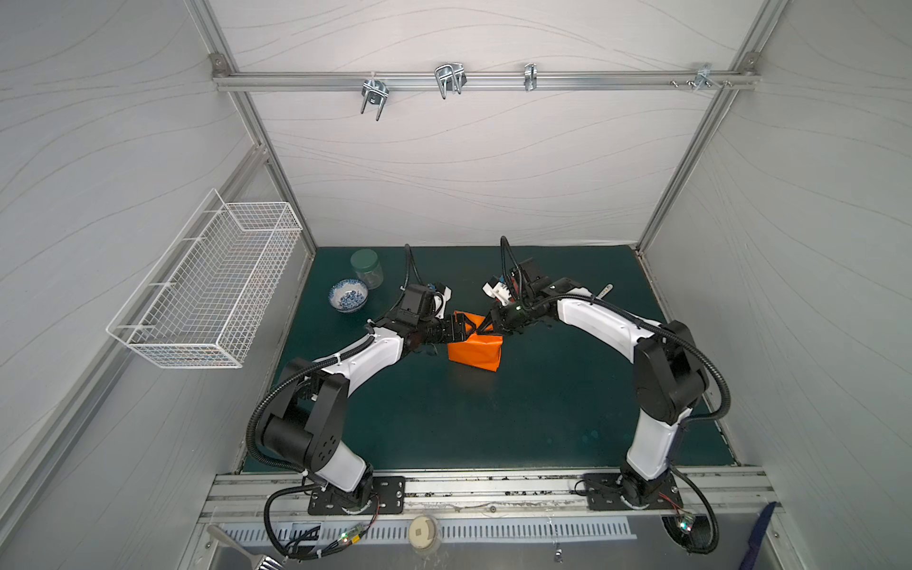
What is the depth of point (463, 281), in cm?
85.6
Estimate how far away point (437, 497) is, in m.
0.760
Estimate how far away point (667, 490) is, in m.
0.752
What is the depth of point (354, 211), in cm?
116.3
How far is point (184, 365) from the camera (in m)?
0.601
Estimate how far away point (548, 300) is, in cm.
65.9
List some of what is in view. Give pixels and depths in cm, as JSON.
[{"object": "white wire basket", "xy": [194, 306], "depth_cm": 68.2}, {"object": "green lidded glass jar", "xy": [365, 263], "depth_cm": 105.6}, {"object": "blue white ceramic bowl", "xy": [348, 295], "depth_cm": 109.4}, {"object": "blue handled tool", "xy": [754, 541], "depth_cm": 70.3}, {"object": "aluminium base rail", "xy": [227, 494], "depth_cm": 76.4}, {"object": "round white puck", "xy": [422, 528], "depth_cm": 62.0}]
